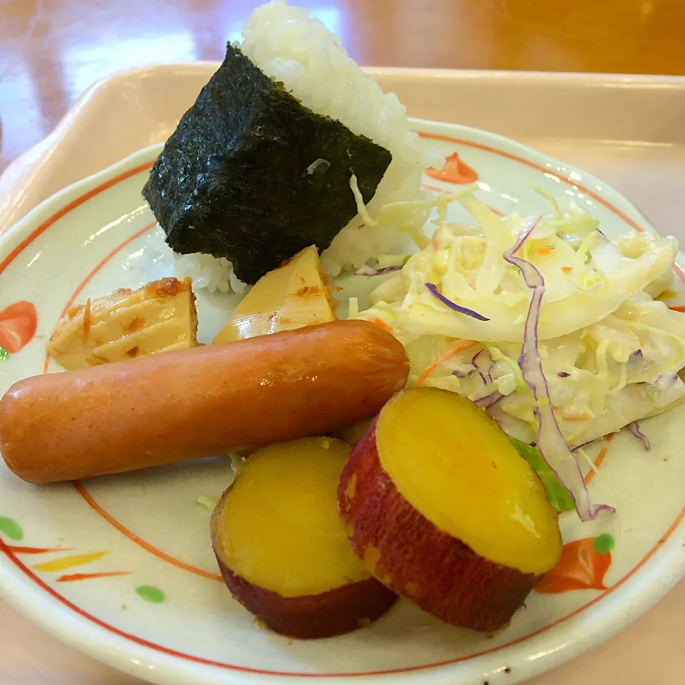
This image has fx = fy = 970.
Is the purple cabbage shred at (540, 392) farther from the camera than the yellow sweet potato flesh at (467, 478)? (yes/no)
Yes
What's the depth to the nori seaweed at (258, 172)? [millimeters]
250 millimeters, roughly.
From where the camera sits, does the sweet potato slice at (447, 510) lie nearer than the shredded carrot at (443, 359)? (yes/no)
Yes
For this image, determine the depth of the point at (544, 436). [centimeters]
It's roughly 22.1 centimeters from the lens.
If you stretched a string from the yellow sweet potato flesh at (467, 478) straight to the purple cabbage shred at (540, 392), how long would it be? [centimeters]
It comes to 4.6 centimeters.
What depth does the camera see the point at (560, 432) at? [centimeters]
The point at (560, 432) sits about 22.0 centimeters away.
